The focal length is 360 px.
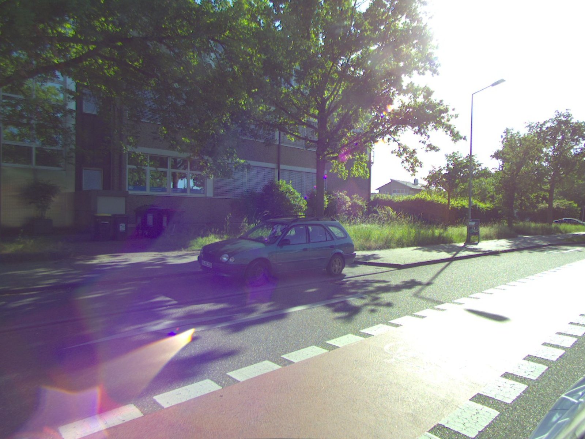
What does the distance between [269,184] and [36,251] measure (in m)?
11.4

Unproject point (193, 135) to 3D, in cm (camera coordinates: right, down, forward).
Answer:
(-280, -228, 1011)

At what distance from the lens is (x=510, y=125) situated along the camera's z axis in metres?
32.3

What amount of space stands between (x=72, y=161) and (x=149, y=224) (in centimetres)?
400

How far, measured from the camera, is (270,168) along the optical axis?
981 inches

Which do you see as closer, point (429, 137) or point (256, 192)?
point (429, 137)

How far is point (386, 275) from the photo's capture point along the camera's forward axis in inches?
376

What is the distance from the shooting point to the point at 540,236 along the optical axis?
981 inches

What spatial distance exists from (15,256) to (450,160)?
2472 centimetres

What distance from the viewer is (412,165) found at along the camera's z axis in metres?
19.2

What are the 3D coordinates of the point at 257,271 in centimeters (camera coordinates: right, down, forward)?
(-74, 108, 772)

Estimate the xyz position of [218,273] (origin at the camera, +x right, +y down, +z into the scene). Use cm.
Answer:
(-156, 109, 762)

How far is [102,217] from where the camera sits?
14070mm

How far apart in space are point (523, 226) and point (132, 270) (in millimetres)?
32577

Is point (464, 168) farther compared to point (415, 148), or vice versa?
point (464, 168)

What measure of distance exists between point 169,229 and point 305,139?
7.58 meters

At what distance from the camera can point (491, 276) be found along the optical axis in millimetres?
9451

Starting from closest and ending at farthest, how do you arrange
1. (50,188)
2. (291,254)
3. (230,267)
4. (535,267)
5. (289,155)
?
(230,267) < (291,254) < (535,267) < (50,188) < (289,155)

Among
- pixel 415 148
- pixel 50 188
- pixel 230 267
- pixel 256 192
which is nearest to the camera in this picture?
pixel 230 267

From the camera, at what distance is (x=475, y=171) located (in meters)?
22.5

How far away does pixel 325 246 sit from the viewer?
29.6ft

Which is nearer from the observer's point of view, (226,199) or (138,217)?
(138,217)

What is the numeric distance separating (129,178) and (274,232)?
15.6m
